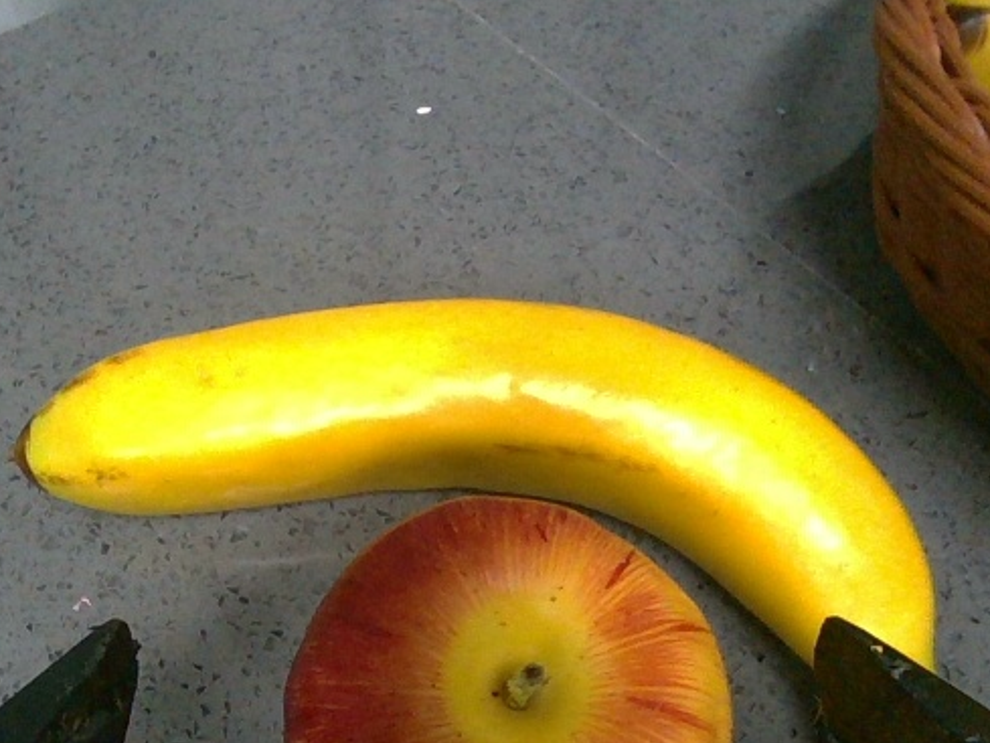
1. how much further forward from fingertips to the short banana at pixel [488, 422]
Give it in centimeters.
Still 6.8 cm.
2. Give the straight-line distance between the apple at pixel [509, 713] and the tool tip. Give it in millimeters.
That's about 15 mm.
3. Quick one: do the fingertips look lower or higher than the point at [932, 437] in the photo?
The fingertips are lower in the photo.
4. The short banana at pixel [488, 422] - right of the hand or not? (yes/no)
Yes
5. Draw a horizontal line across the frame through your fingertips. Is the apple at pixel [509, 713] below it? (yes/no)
Yes.
